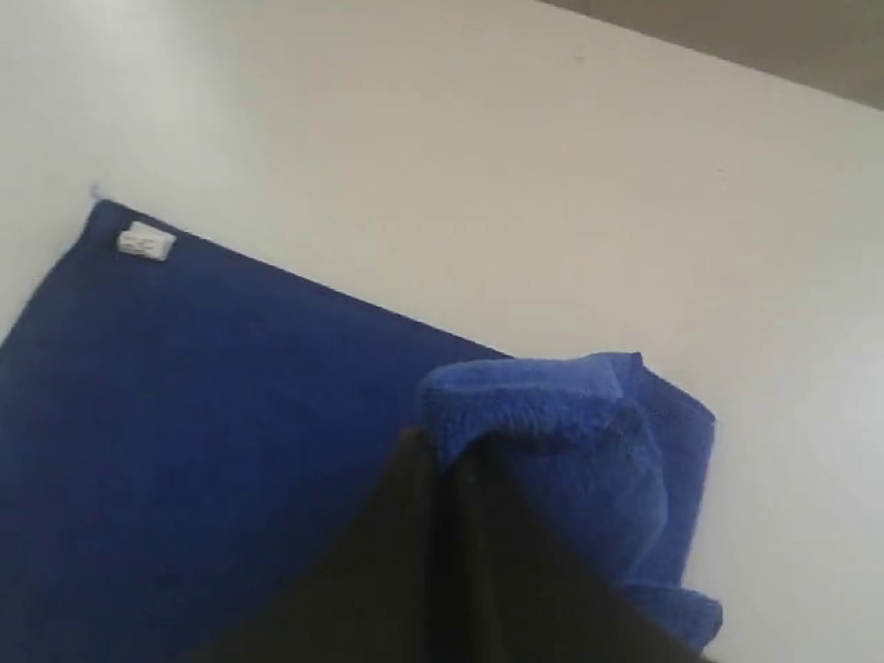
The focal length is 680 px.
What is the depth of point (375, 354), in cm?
37.8
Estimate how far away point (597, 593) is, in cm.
7.2
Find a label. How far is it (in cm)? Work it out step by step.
Pixel: (145, 245)
Opposite edges: (120, 232), (169, 252)
Size in the image = √((169 − 120)² + (252 − 232)²) = 53 px
Actual size ≈ 3.3 cm
Distance = focal length × actual size / size in the image = 680 × 3.3 / 53 = 42.3 cm
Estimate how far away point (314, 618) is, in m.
0.065
